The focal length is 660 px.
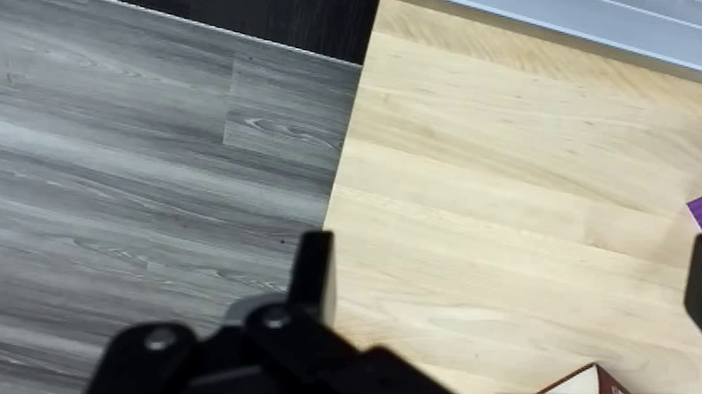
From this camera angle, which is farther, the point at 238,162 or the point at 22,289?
the point at 22,289

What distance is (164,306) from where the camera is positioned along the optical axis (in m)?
1.803

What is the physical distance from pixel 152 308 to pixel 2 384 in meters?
0.617

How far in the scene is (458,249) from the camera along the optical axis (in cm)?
53.3

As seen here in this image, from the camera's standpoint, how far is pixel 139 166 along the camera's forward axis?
1.555 metres

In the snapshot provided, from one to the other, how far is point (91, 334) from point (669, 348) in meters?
1.677

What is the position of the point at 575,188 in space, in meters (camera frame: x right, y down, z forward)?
(0.171, -0.006, 0.491)

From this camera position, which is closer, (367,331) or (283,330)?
(283,330)

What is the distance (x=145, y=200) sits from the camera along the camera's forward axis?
5.280 ft

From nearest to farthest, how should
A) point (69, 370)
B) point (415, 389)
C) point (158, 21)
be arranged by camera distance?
point (415, 389) → point (158, 21) → point (69, 370)

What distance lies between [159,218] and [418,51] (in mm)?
1304

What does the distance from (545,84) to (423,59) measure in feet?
0.287

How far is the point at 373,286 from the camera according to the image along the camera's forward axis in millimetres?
563

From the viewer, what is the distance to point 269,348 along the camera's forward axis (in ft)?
0.355

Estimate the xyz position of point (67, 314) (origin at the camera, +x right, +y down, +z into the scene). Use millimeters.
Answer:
(-771, 320, 1850)

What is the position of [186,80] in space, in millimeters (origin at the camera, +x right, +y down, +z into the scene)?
(-349, -249, 1421)

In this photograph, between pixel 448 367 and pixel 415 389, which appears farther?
pixel 448 367

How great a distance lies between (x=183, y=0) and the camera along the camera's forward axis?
4.335ft

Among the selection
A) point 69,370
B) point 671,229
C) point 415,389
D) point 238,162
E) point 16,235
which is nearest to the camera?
point 415,389

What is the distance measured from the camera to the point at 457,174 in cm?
49.6

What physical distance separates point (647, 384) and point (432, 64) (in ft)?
1.216

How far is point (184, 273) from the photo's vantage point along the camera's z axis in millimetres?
1730

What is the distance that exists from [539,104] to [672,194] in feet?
0.428
